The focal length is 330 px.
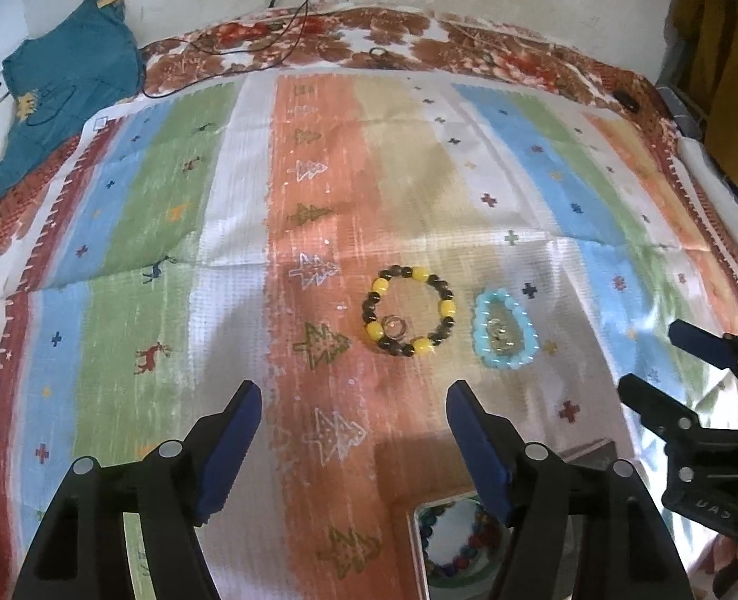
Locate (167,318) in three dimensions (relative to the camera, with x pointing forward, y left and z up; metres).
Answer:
(0.229, 0.164, -0.015)

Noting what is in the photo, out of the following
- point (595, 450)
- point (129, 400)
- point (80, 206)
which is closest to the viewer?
point (595, 450)

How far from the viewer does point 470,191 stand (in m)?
0.33

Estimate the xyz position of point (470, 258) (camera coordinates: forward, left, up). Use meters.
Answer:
(0.286, -0.093, 0.038)

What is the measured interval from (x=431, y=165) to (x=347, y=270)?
0.570 feet

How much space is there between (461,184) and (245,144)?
0.26m

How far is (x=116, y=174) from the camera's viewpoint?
0.32m

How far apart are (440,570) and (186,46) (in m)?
0.97

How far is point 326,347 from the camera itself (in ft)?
0.78

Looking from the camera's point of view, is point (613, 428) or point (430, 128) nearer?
point (613, 428)

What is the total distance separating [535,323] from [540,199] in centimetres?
17.2

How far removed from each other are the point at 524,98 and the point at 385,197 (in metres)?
0.47

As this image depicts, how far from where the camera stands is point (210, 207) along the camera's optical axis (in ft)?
0.95

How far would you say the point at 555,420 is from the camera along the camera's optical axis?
219mm

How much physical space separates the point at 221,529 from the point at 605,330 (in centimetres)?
36.7

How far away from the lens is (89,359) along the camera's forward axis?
0.663 ft

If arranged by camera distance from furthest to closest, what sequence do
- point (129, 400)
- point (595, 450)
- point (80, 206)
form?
point (80, 206) → point (129, 400) → point (595, 450)

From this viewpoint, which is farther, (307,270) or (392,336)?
(307,270)

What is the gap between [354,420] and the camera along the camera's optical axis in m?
0.21

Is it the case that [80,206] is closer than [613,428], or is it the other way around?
[613,428]

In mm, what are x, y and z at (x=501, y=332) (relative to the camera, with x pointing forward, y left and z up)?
(253, -110, -26)

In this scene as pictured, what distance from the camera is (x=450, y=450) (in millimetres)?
207

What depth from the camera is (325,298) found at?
25.7 cm
